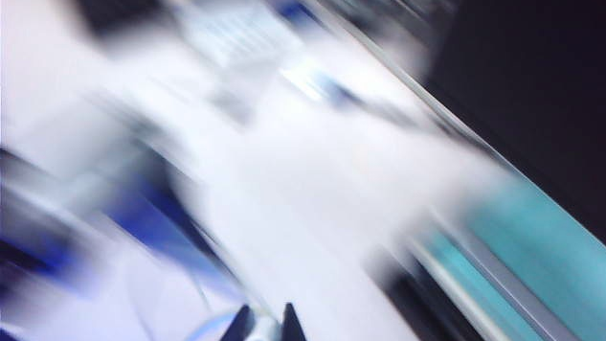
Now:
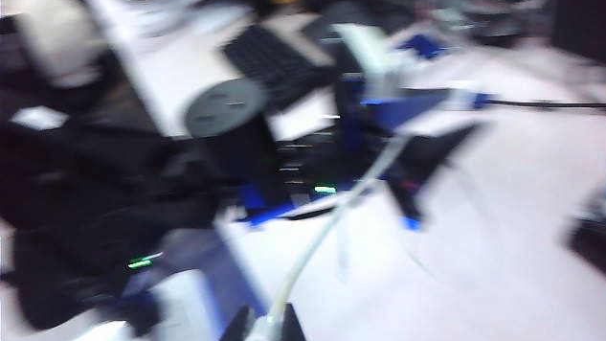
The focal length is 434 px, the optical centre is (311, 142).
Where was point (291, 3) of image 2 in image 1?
out of view
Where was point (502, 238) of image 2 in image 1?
[312, 259]
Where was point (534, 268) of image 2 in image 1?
[336, 299]
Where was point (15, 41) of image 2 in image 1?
out of view
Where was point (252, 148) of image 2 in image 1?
moved
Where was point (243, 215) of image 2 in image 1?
moved
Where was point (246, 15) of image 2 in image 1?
out of view
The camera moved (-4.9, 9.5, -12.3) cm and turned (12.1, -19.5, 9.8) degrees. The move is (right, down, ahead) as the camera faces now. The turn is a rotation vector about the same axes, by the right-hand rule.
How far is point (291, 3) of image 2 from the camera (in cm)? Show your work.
Match in image 1: out of view, so can't triangulate
Estimated depth ≈ 121.0 cm
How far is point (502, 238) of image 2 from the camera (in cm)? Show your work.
Match in image 1: (312, 259)
Lens distortion: small
Without the rotation = (312, 259) rotated by (-12.1, 19.5, -9.8) degrees = (506, 362)
Shift in y = 362 - 238 = 124 px
Pixels from centre = 362 - 142 = 220 px
Depth = (focal length × move down - pixels from centre × move ahead) / shift = (434 × 9.5 - 220 × (-12.3)) / 124 = (4123 - (-2706)) / 124 = 6829 / 124 = 55.1 cm
